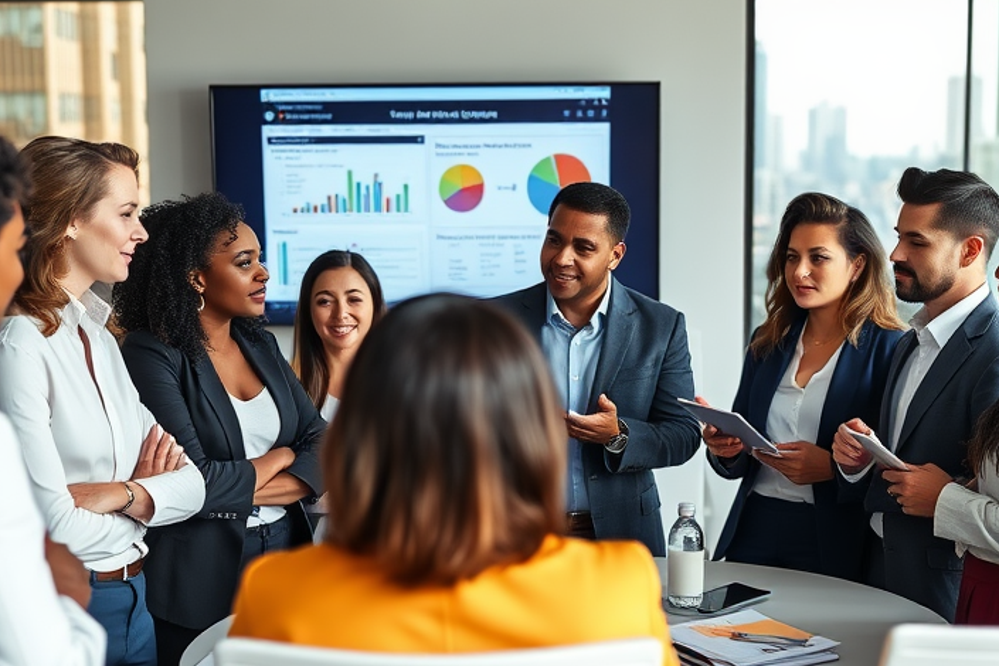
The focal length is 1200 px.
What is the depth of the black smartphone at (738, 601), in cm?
231.8
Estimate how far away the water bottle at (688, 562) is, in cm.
229.5
